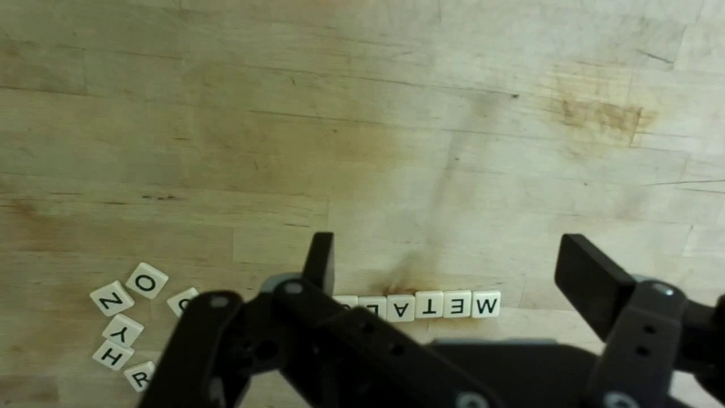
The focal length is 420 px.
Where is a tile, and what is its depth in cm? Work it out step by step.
Location: (111, 299)
Opposite edges: (97, 306), (126, 291)
Apparent size = √((126 − 97)² + (306 − 291)²) = 33 px
Real size ≈ 2.1 cm
Depth = focal length × real size / apparent size = 420 × 2.1 / 33 = 26.7 cm
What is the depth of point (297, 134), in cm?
23.3
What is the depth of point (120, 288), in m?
0.253
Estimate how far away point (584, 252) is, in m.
0.139
